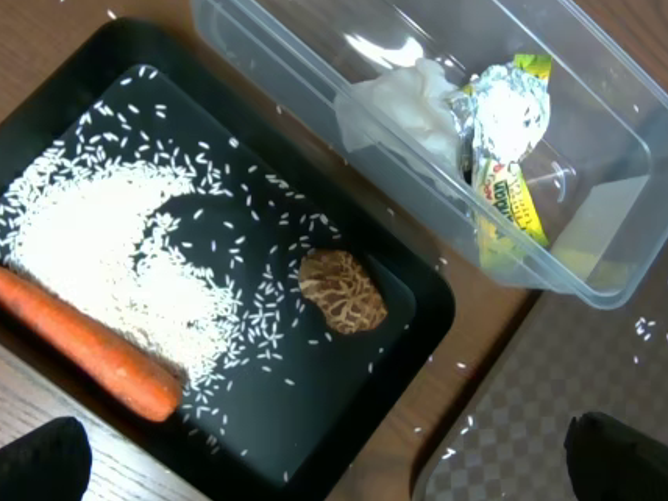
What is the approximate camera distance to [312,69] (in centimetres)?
26.9

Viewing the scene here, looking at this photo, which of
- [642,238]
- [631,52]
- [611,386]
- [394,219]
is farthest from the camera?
[631,52]

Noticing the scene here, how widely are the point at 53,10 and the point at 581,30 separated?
1.056 feet

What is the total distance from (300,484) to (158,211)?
0.641ft

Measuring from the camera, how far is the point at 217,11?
11.29 inches

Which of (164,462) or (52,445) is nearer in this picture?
(52,445)

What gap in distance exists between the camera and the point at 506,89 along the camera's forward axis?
12.97 inches

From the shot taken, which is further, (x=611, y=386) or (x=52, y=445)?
(x=611, y=386)

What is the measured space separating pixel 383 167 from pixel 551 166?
15.0 cm

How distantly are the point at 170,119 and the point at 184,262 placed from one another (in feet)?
0.30

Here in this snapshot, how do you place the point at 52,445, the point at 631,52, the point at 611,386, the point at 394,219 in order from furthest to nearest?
the point at 631,52, the point at 611,386, the point at 394,219, the point at 52,445

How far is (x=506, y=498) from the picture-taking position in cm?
35.8

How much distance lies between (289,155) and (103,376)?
0.17 meters

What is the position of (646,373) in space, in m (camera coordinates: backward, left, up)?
(-0.392, -0.244, -0.096)

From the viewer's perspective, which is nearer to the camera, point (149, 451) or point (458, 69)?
point (149, 451)

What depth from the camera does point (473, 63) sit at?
37.3 centimetres

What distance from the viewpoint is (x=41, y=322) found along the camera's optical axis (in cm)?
27.9

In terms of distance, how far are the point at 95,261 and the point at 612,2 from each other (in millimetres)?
442

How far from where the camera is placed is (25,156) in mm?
294

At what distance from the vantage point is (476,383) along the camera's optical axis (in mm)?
362

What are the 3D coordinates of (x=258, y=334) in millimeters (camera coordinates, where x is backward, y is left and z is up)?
(-327, 49, -55)

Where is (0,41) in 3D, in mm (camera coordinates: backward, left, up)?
(-308, 204, 128)

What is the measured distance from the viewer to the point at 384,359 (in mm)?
344
